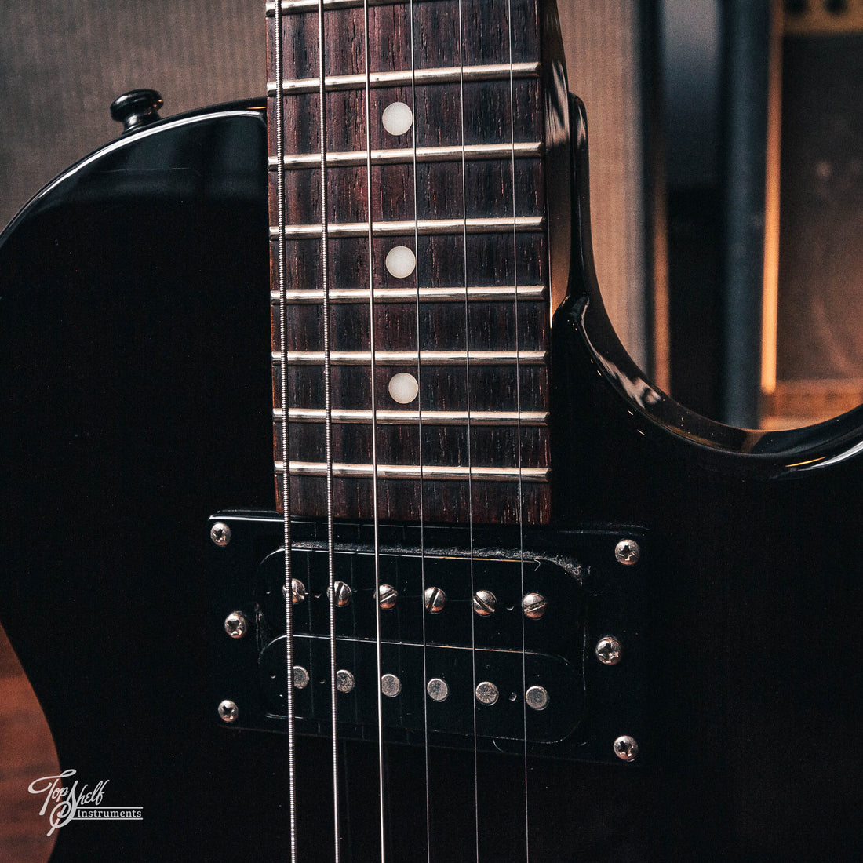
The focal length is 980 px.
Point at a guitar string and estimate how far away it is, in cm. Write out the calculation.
Position in the image: (374, 435)
Edge pixels: (362, 6), (380, 857)
Apparent size = sqrt((380 - 362)^2 + (857 - 6)^2) = 851 px
True size ≈ 17.4 cm
Distance from the camera = focal length * true size / apparent size = 980 * 17.4 / 851 = 20.0 cm
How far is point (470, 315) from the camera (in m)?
0.200
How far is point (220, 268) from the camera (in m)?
0.216
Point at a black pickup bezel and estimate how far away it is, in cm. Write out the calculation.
Position in the image: (577, 646)
Edge pixels: (210, 604), (646, 642)
Apparent size = sqrt((646 - 210)^2 + (642 - 604)^2) = 438 px
True size ≈ 8.8 cm
Distance from the camera = focal length * true size / apparent size = 980 * 8.8 / 438 = 19.7 cm
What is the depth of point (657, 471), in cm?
19.5
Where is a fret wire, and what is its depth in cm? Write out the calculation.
Position in the image: (406, 78)
Edge pixels: (267, 89), (538, 68)
Apparent size = sqrt((538 - 267)^2 + (89 - 68)^2) = 272 px
True size ≈ 5.5 cm
Distance from the camera = focal length * true size / apparent size = 980 * 5.5 / 272 = 19.8 cm
